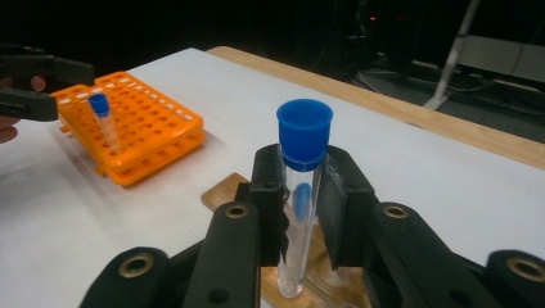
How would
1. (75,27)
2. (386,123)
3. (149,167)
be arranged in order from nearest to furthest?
(149,167) < (386,123) < (75,27)

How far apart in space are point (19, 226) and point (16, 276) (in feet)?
0.213

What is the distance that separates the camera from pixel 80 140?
0.354m

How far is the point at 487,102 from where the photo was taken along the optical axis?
1635 millimetres

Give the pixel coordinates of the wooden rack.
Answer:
(225, 189)

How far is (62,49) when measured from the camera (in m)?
1.005

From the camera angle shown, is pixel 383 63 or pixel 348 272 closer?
pixel 348 272

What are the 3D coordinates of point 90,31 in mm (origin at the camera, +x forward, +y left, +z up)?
(1055, 690, 466)

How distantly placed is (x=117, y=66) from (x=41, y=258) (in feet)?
3.684

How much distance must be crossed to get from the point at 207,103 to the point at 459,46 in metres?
1.479

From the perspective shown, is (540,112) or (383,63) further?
(383,63)

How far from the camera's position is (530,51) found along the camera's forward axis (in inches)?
50.77

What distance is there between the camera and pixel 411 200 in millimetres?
303

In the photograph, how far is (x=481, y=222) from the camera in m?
0.278

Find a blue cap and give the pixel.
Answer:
(303,159)

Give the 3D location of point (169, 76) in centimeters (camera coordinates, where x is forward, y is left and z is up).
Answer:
(57.8, 21.3, 16.0)

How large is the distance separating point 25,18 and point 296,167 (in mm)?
1229

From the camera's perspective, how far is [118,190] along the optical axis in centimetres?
33.1

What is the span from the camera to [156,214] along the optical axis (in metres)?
0.301
